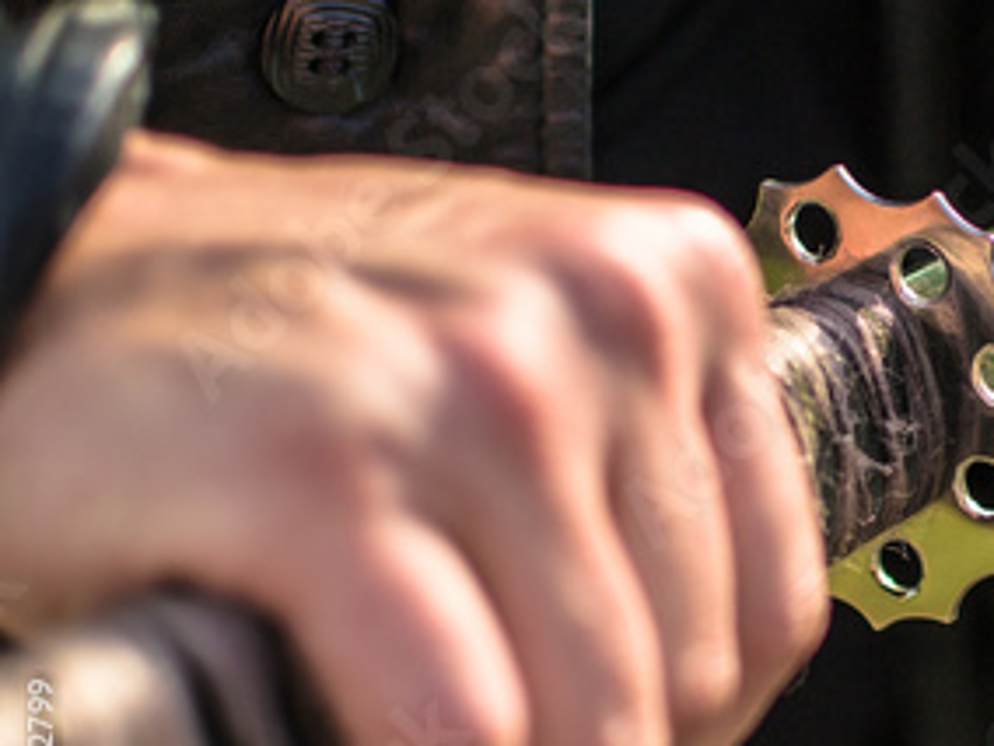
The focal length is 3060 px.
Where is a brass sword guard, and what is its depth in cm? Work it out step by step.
Location: (981, 373)
Opposite edges: (845, 169), (992, 576)
Size in pixels = sqrt((992 - 845)**2 + (576 - 169)**2) = 433 px
Actual size ~ 6.3 cm
Depth = focal length * actual size / size in pixels = 3060 * 6.3 / 433 = 44.5 cm
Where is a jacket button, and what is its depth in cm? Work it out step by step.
Location: (330, 47)
Opposite edges: (274, 92), (383, 1)
Size in pixels = sqrt((383 - 274)**2 + (92 - 1)**2) = 142 px
Actual size ~ 2.3 cm
Depth = focal length * actual size / size in pixels = 3060 * 2.3 / 142 = 49.6 cm
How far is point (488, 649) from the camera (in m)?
0.337
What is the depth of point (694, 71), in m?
0.581
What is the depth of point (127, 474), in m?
0.331
